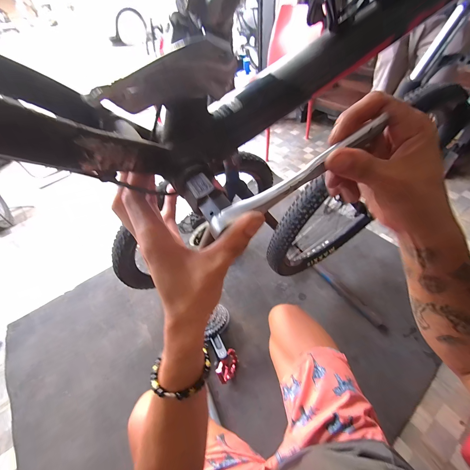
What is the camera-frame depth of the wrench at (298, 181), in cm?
18.7
